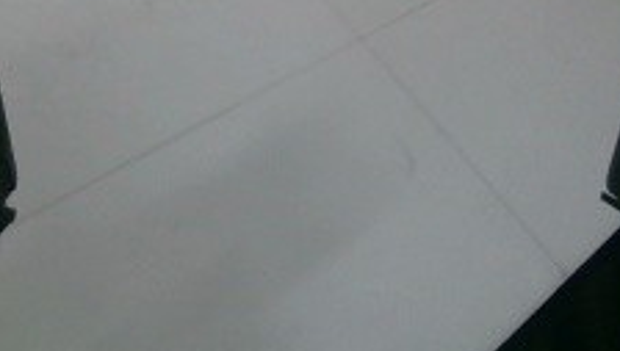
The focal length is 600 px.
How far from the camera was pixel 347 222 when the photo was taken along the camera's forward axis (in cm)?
19.1

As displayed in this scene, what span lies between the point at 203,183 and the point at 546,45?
154 mm

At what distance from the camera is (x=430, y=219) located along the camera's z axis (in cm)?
19.9

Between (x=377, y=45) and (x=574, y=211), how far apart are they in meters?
0.090

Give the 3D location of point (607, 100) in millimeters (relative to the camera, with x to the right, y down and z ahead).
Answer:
(117, -30, 242)

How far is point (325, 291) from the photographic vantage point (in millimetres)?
179

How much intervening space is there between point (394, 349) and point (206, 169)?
0.076 m

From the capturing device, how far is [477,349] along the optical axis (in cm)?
18.5

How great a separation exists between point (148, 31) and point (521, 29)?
0.150 m

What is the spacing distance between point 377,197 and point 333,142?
23mm

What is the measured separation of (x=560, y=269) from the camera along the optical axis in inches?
8.05

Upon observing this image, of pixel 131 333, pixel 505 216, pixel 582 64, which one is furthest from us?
pixel 582 64

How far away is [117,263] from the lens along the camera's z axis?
16.6 centimetres

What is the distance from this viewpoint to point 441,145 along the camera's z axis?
0.212 meters

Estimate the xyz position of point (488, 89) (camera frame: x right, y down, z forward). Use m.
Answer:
(0.067, -0.033, 0.228)

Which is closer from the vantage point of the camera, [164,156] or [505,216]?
[164,156]

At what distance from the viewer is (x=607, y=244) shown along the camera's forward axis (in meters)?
0.214

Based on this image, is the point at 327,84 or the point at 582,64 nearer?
the point at 327,84

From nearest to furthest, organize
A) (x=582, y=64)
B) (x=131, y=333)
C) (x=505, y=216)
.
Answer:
1. (x=131, y=333)
2. (x=505, y=216)
3. (x=582, y=64)

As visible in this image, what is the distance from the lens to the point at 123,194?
0.573 feet

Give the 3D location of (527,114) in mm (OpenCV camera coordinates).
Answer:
(81, -23, 228)

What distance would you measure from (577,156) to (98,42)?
17.5 centimetres

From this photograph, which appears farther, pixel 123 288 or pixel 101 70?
pixel 101 70
